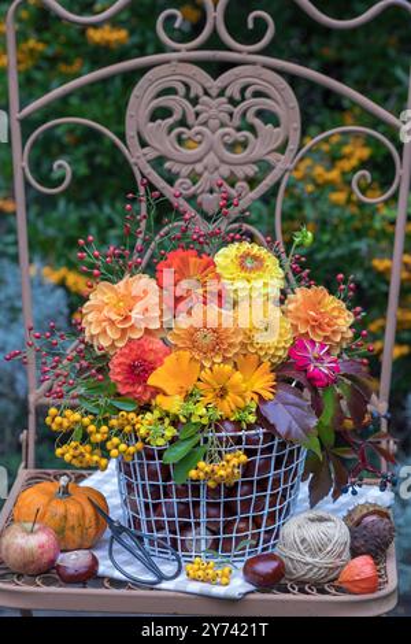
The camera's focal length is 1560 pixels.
- What is the depth value of the ball of twine at (x=314, y=547)? Reply in plain English.
- It's about 1.53 meters away.
- Estimate the camera's range to the small pumpkin at (x=65, y=511). Reply in plain English.
- Roughly 1.57 meters.
- I'd like the distance from the camera to the wire mesh basket at (x=217, y=506). Reply in plain English.
- Its depth is about 1.54 meters.
- What depth does the camera see the pair of scissors at? Reply in plain English.
- Depth: 1.57 meters.
- Under 1 meter from the camera, the flower arrangement in basket at (x=210, y=378)?
- No.
- Check whether the distance from the camera to the spot at pixel (x=214, y=134) is below 0.9 meters.
- No.
- Tell me the distance from the viewpoint to the spot at pixel (x=213, y=519). Reply in plain English.
- The camera is 1.54 meters from the spot at pixel (x=213, y=519).
